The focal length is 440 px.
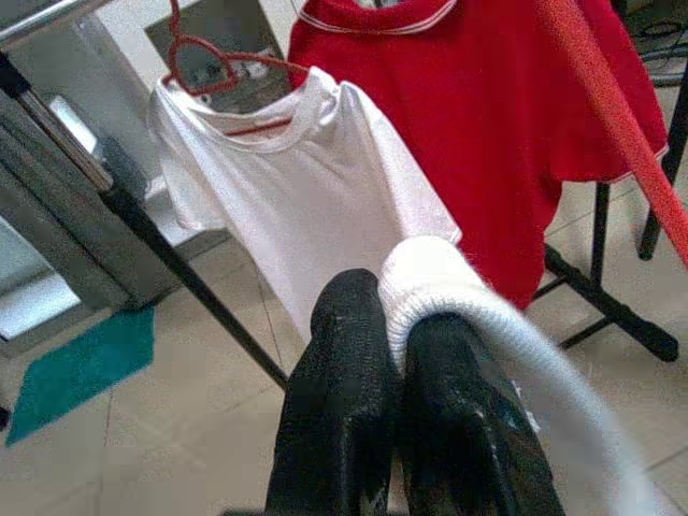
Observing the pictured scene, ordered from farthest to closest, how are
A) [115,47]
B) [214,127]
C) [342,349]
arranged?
[115,47]
[214,127]
[342,349]

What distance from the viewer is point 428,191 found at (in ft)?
1.509

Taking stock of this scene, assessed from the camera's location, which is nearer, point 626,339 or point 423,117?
point 423,117

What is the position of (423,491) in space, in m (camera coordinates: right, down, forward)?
(0.011, 0.034, 0.064)

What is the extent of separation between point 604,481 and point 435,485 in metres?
0.038

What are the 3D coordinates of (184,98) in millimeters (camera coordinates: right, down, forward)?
(-179, -176, 485)

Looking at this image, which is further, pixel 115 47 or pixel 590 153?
pixel 115 47

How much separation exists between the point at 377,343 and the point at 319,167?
43.6 cm

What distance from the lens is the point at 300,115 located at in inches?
17.24

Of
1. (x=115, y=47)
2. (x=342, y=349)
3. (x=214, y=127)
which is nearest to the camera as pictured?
(x=342, y=349)

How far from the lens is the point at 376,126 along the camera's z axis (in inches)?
16.03

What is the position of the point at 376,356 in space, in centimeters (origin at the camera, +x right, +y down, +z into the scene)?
(0.4, 1.4, 6.4)

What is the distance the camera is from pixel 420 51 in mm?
492

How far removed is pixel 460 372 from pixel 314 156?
1.432 ft

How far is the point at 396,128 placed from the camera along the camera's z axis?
1.844 ft

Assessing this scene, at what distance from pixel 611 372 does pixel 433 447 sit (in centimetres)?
100.0

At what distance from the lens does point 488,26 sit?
0.456m

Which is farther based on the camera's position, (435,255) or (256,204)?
(256,204)

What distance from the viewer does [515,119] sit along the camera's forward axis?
0.510 m

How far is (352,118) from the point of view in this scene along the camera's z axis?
41.7 cm

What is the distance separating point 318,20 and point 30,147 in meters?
0.980

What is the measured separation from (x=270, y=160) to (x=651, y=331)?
838 mm

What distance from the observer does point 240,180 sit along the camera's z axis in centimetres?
55.2
